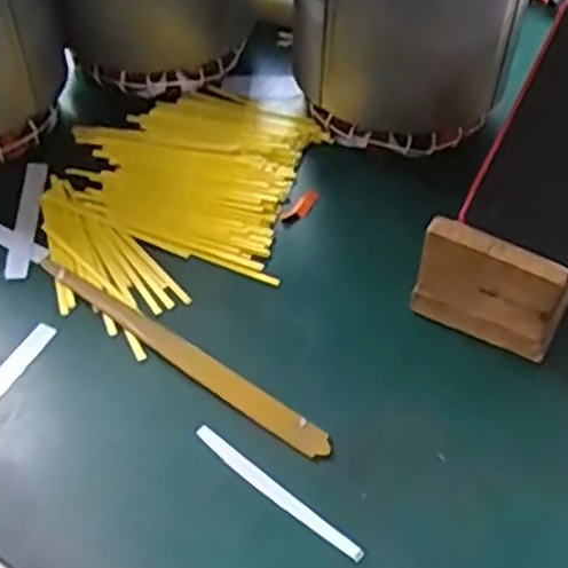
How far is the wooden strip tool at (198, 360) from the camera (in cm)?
45.6
